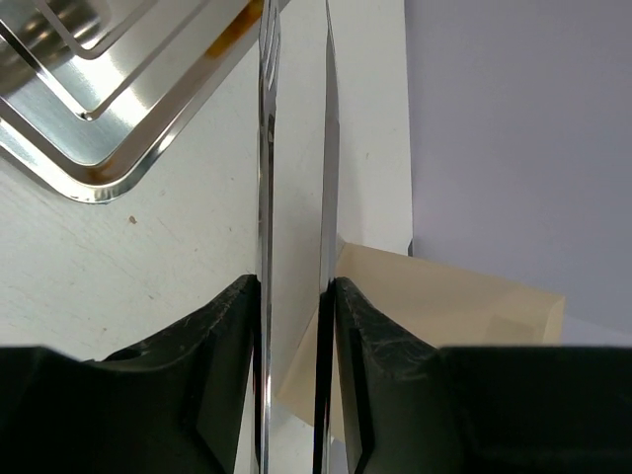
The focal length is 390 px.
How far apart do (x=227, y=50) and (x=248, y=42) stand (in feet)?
0.083

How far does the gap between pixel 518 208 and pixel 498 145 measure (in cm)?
17.2

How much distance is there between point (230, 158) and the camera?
334mm

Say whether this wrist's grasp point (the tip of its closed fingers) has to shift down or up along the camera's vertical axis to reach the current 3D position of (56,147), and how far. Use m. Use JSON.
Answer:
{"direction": "up", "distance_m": 0.067}

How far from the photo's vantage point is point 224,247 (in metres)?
0.362

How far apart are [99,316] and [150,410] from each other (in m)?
0.244

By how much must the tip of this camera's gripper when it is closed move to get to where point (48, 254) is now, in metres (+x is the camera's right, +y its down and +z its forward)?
(-0.146, -0.009, 0.074)

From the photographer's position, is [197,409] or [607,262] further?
[607,262]

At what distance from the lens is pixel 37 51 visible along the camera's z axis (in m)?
0.189

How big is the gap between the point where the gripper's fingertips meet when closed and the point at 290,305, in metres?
0.374

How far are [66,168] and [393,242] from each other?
0.736 m

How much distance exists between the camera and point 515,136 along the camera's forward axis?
64.9 centimetres

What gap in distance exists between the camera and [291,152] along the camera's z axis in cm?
41.2

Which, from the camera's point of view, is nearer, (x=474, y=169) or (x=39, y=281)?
(x=39, y=281)

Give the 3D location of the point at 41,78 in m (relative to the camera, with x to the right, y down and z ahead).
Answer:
(-0.135, -0.082, 0.194)

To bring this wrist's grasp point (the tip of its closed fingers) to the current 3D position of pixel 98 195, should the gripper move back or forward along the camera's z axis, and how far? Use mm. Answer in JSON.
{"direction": "forward", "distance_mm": 84}

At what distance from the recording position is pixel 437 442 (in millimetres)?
40

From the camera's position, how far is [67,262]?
0.234m

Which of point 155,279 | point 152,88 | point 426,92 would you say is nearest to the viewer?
point 152,88

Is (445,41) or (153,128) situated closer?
(153,128)

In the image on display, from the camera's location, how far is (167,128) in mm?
261

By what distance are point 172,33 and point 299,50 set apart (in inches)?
6.11

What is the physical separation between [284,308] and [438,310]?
19.1cm

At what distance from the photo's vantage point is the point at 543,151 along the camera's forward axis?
2.116ft

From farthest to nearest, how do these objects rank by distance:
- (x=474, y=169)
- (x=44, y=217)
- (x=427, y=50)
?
(x=474, y=169), (x=427, y=50), (x=44, y=217)

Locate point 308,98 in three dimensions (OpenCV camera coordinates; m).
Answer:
(0.000, -0.151, 0.409)

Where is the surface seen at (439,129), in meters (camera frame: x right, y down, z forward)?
(0.243, -0.205, 0.714)
